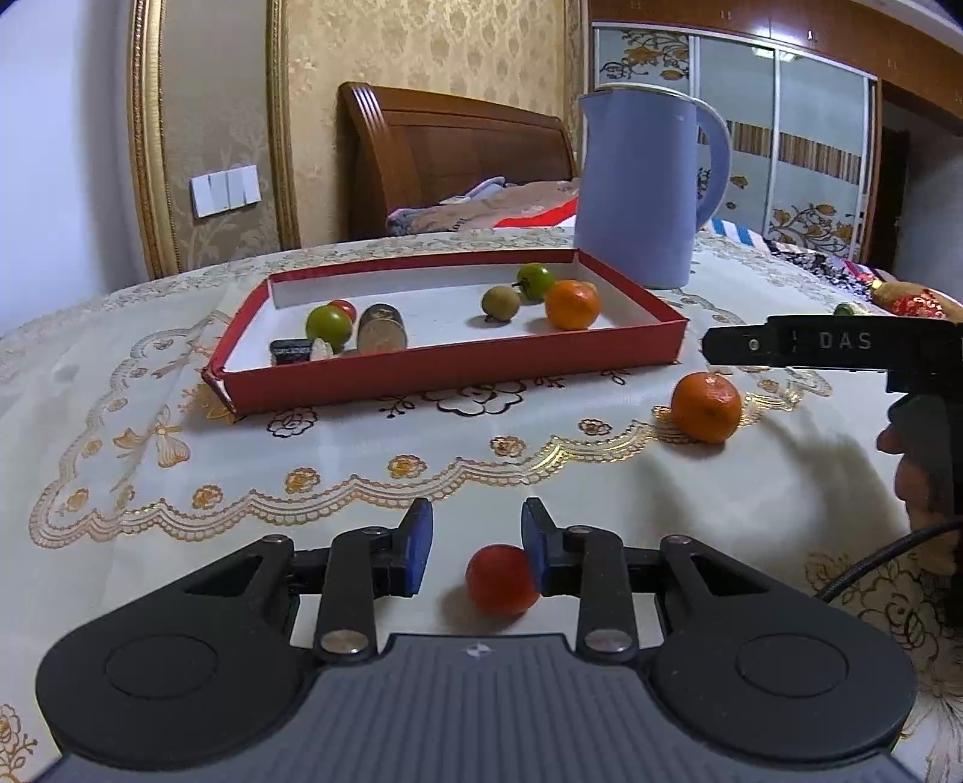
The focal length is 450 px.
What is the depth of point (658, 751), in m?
0.037
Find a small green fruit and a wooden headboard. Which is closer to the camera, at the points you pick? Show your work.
Small green fruit: at (499, 303), depth ~ 35.6 cm
Wooden headboard: at (426, 148), depth ~ 130.5 cm
Comparison: 35.6 < 130.5
Answer: small green fruit
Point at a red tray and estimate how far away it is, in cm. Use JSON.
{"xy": [436, 292], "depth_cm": 42.7}
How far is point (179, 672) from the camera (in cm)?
4.5
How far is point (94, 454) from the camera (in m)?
0.217
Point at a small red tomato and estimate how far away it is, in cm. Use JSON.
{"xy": [499, 583], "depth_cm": 13.6}
